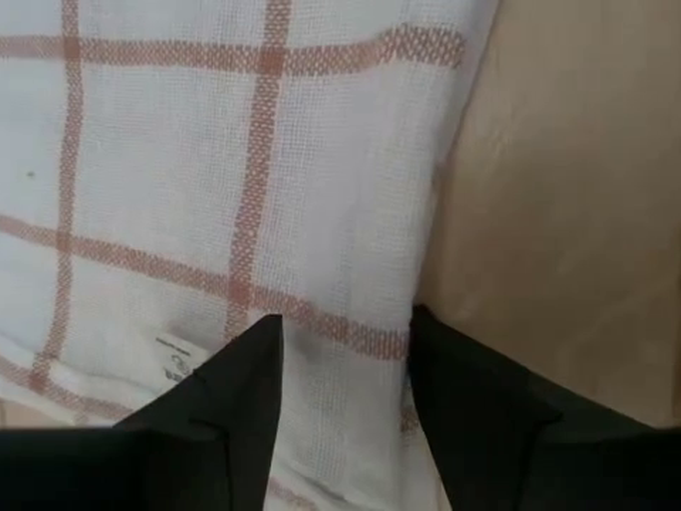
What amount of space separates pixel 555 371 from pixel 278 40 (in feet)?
0.296

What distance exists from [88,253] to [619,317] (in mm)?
132

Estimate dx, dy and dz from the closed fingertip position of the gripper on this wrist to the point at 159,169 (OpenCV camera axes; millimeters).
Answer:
(-50, -43, 7)

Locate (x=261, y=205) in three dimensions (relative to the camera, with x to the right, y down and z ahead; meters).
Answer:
(-0.019, -0.012, 0.108)

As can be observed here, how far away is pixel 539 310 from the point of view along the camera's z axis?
9.2 centimetres

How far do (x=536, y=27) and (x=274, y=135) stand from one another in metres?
0.056

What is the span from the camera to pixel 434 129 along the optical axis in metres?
0.091

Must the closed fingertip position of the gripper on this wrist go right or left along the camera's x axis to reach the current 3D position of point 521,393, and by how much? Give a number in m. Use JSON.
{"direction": "right", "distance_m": 0.024}

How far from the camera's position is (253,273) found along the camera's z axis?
0.111m

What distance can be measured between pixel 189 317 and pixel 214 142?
4.6cm

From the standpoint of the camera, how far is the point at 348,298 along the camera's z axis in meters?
0.102

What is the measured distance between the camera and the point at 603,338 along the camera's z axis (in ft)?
0.292

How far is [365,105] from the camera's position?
9.6 cm

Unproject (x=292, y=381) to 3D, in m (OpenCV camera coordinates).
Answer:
(-0.012, 0.030, 0.110)

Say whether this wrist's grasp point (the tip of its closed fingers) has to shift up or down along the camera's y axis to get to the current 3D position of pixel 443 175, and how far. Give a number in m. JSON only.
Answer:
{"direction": "up", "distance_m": 0.036}

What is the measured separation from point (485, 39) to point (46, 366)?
0.153 metres

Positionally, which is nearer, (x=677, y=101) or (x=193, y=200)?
(x=677, y=101)

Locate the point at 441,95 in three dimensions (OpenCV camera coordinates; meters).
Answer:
(0.019, -0.031, 0.090)

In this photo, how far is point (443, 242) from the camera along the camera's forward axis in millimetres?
96

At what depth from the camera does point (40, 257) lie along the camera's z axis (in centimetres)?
13.6

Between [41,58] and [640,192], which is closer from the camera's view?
[640,192]

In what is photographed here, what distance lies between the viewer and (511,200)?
0.091 metres

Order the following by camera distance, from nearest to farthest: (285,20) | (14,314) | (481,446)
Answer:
(481,446), (285,20), (14,314)

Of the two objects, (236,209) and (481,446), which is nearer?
(481,446)

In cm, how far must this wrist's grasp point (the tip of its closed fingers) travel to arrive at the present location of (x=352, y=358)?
0.7

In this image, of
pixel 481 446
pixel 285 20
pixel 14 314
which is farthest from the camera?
pixel 14 314

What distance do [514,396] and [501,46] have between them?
0.205 ft
